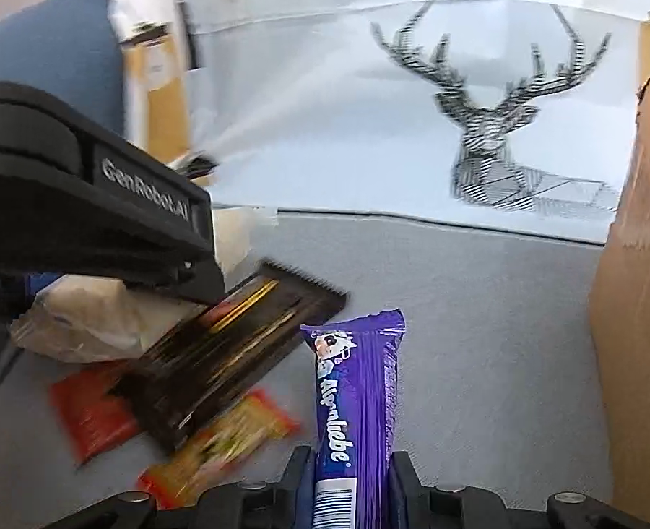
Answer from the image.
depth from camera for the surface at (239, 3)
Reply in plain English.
The estimated depth of the surface at (239, 3) from the camera is 0.441 m.
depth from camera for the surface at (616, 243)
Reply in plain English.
The estimated depth of the surface at (616, 243) from the camera is 0.227 m.
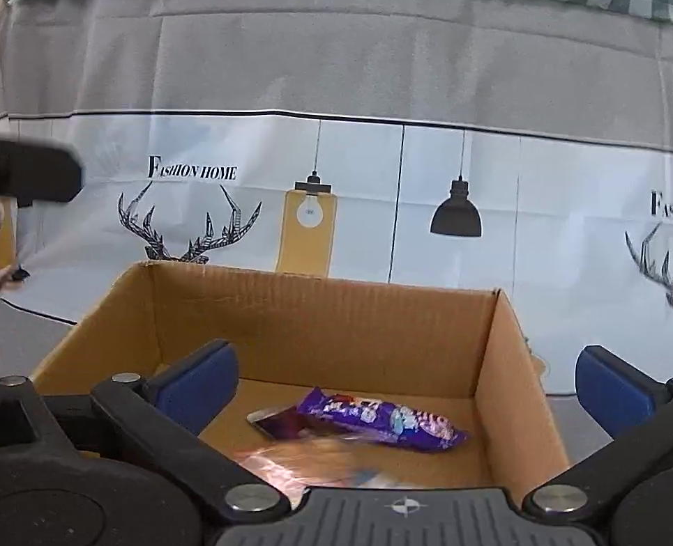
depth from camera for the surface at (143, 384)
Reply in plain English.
The estimated depth of the surface at (143, 384) from the camera is 0.100 m.
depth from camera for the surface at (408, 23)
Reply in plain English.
The estimated depth of the surface at (408, 23) from the camera is 0.559 m.
